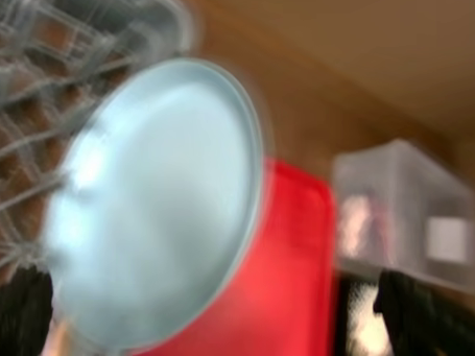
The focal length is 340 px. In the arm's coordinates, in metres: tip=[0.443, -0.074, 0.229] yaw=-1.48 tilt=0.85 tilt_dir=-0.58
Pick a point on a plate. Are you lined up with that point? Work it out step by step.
Plate: at (151, 216)
Going straight down, the gripper lands at: (68, 250)
Gap right in the image: about 0.039 m
Gap up in the image: about 0.025 m
Image right, in the arm's axes = (cos(yaw), sin(yaw)) = (cos(-1.48), sin(-1.48)) = (0.091, -0.996)
Image up, in the arm's axes = (-sin(yaw), cos(yaw)) = (0.996, 0.091)
Move = gap right * image right + gap up * image up = 0.039 * (0.091, -0.996) + 0.025 * (0.996, 0.091) = (0.028, -0.037) m
Goal = tip + move = (0.443, -0.074) + (0.028, -0.037) = (0.471, -0.111) m
Length of the move = sqrt(0.028^2 + (-0.037)^2) = 0.046 m
Lined up (within 0.02 m)? 0.046 >= 0.02, so no
